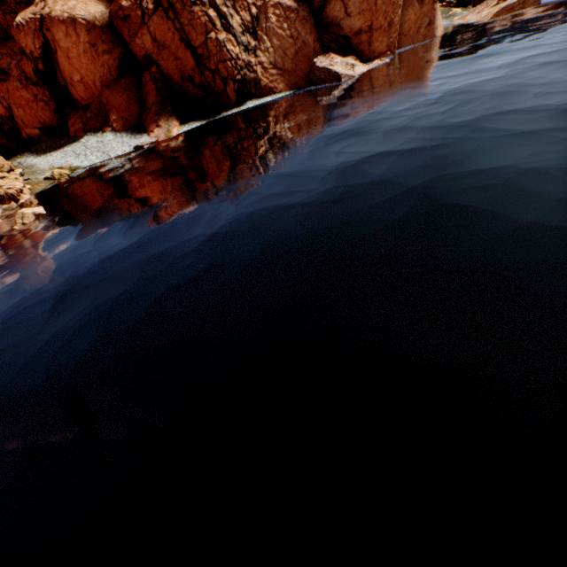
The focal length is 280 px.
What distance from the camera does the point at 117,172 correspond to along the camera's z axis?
27641 mm

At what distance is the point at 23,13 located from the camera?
3888 centimetres

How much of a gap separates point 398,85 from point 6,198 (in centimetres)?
3830

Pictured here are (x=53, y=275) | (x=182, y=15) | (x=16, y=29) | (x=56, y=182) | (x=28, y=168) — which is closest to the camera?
(x=53, y=275)

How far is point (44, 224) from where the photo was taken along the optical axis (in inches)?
818

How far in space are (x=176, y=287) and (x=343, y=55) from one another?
142 feet

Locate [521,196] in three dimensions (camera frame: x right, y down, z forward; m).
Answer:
(8.33, -3.05, 9.92)

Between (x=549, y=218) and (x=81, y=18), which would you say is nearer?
(x=549, y=218)

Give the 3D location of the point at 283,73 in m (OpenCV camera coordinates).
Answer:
(0.06, -28.38, 38.41)

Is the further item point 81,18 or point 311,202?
point 81,18

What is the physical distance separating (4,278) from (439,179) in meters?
22.3

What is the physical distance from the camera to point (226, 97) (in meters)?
38.1

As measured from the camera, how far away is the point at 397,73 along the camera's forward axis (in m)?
31.0

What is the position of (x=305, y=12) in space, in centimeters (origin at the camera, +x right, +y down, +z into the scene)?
(282, -3520, 3688)

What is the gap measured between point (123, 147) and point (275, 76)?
72.4ft

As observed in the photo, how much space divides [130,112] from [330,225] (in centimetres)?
4016

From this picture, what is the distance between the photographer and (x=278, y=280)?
9633 millimetres

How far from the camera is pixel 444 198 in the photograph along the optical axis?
10.9m

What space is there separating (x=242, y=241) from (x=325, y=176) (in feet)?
20.6

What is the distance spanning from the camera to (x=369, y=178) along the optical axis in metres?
13.7

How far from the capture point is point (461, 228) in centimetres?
945

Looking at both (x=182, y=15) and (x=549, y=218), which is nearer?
(x=549, y=218)

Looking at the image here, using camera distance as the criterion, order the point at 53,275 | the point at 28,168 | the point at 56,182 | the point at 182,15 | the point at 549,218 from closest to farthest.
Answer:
the point at 549,218 → the point at 53,275 → the point at 56,182 → the point at 182,15 → the point at 28,168
